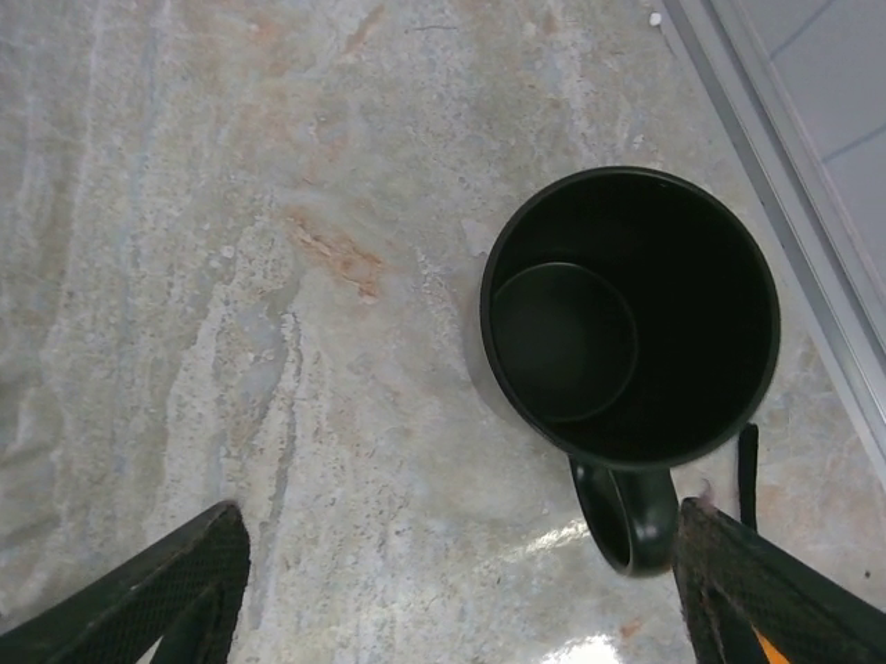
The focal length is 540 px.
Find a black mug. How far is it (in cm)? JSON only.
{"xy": [630, 318], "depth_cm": 23.4}
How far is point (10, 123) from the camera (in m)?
0.243
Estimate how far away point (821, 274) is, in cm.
25.4
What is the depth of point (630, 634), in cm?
22.5
